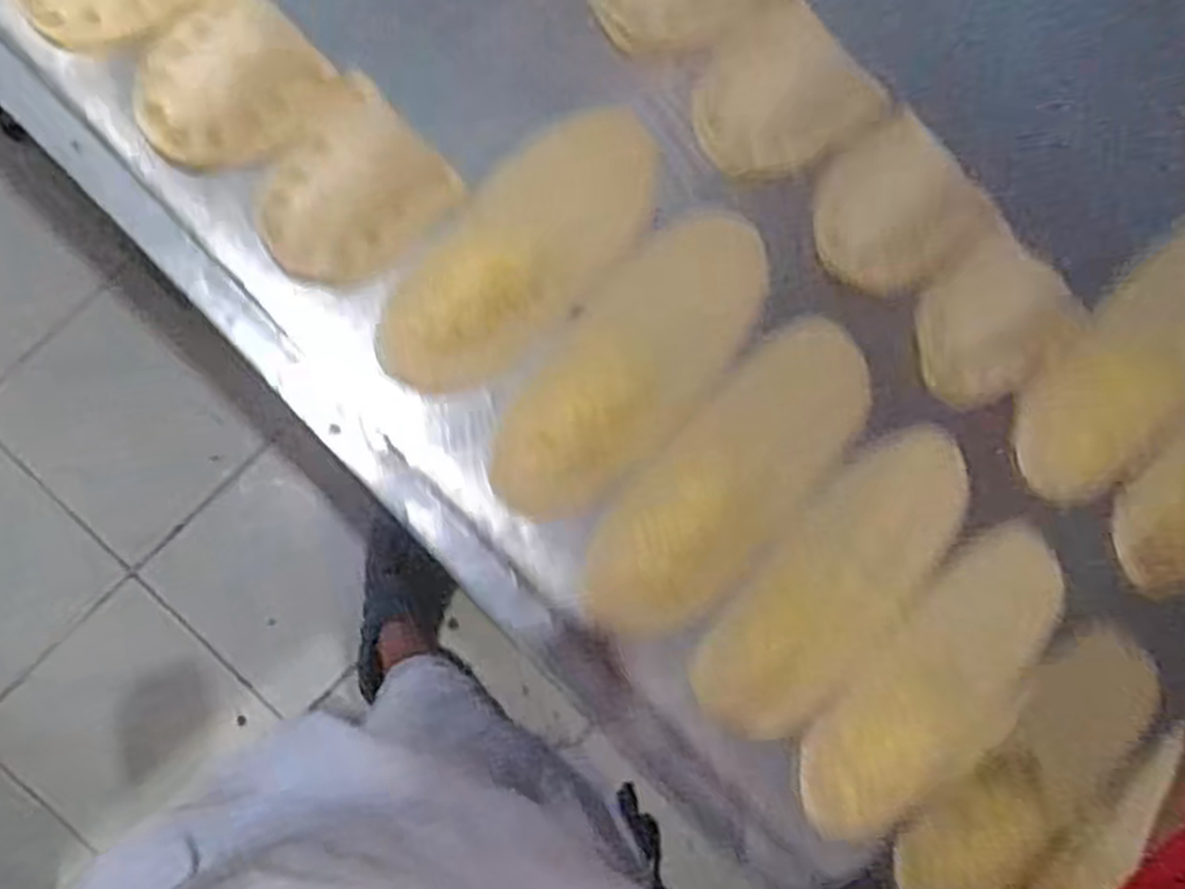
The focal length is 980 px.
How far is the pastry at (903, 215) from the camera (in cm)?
60.1
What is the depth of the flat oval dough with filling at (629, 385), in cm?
57.9
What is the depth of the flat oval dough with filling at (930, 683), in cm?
62.1
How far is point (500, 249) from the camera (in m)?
0.57
